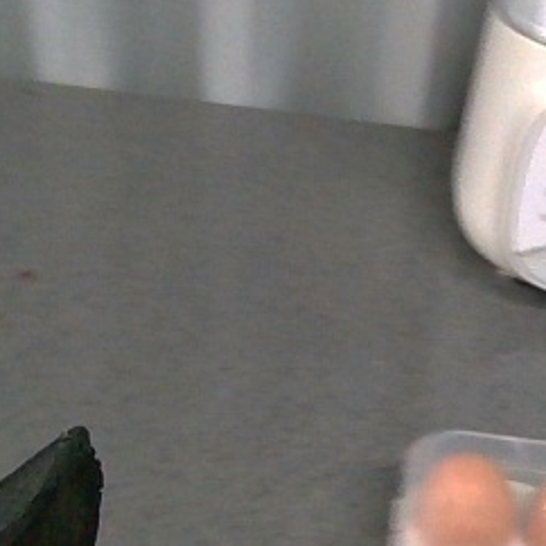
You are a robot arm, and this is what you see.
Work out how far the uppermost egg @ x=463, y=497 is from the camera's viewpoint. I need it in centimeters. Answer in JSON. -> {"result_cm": 34.8}
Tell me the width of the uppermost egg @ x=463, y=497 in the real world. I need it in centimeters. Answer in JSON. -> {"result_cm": 3.8}
